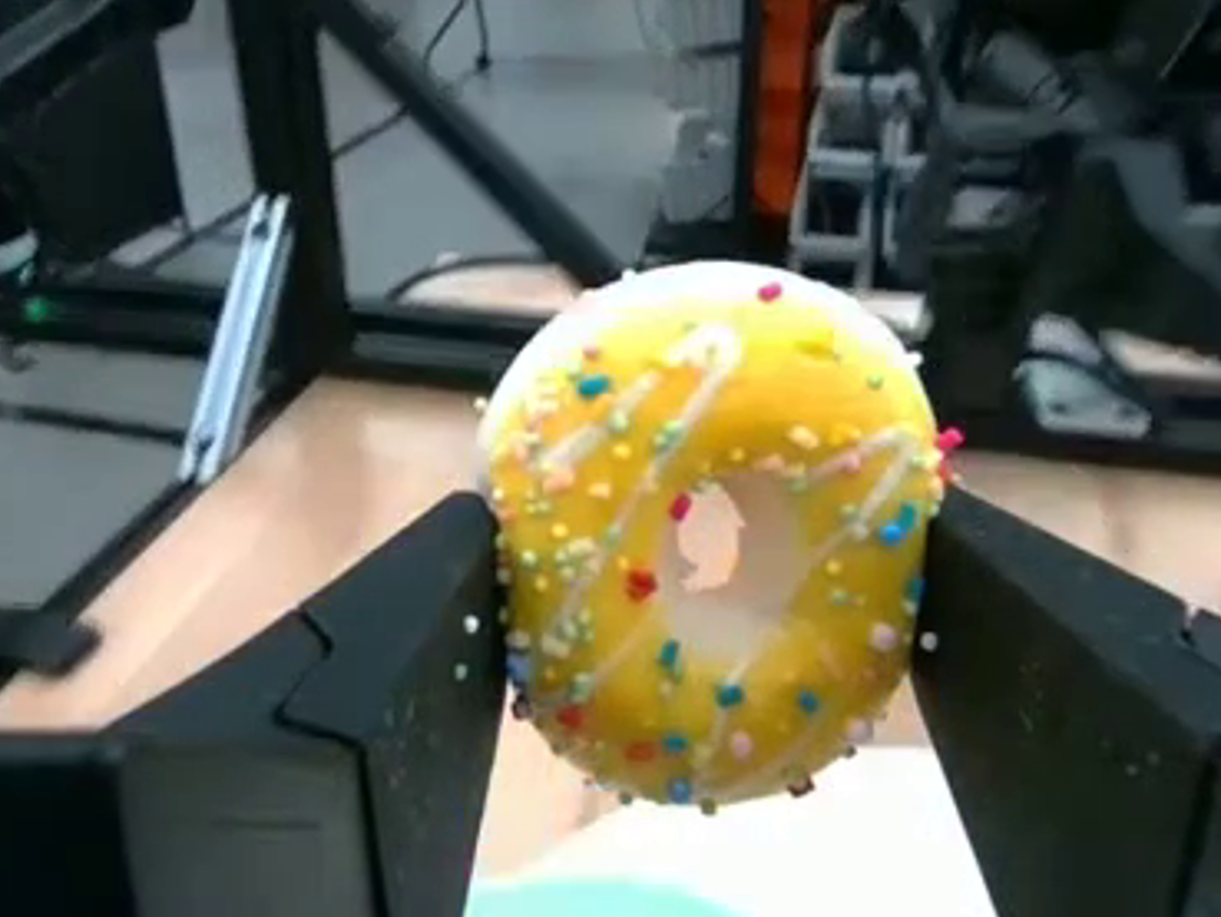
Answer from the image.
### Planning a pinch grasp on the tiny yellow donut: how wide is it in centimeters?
3.8

